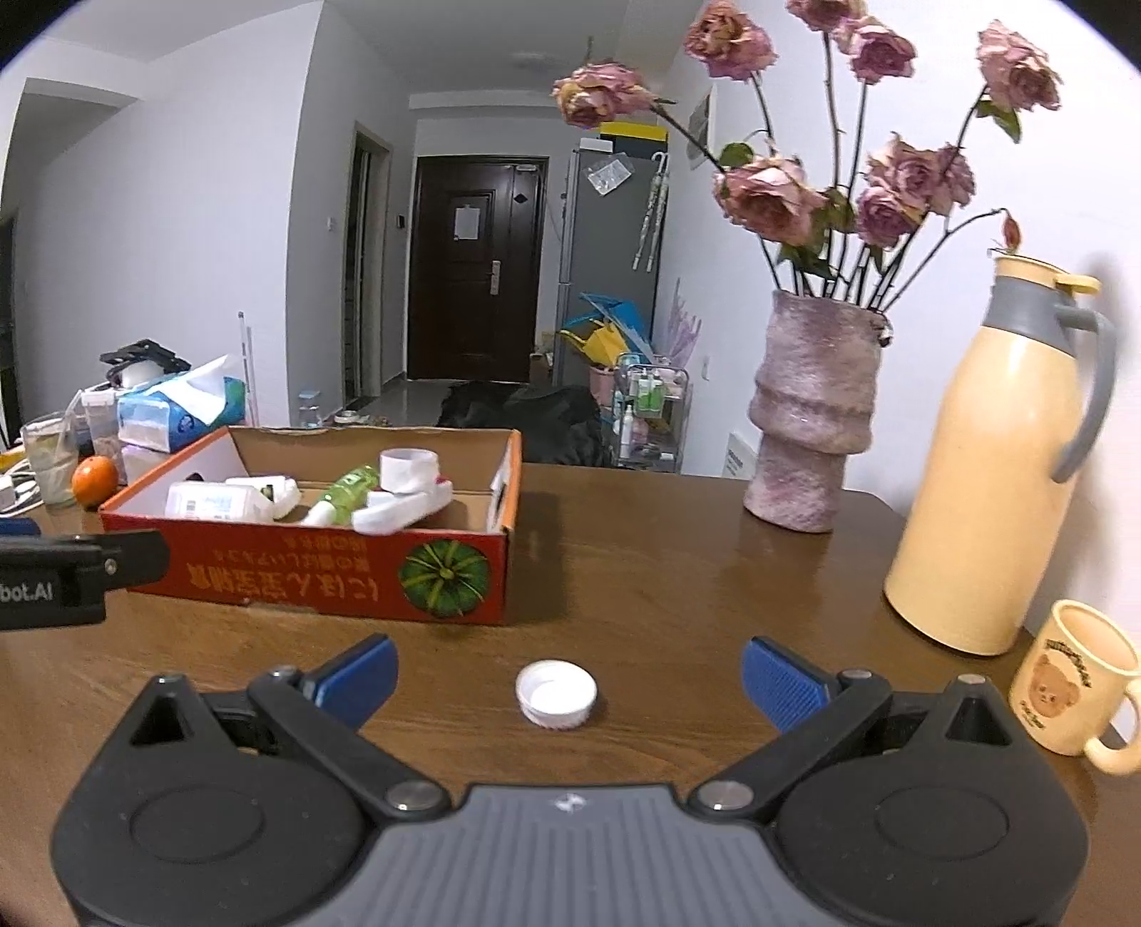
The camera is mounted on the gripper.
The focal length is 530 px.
Reading the scene left to right like a line of text, which comes first, the cream thermos jug or the white bottle cap located at (557, 692)? Answer in JSON. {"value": "the white bottle cap"}
If the photo were cut along a vertical line running between the cream thermos jug and the white bottle cap located at (557, 692), which piece would hold the white bottle cap located at (557, 692), the left or right one? Answer in JSON. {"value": "left"}
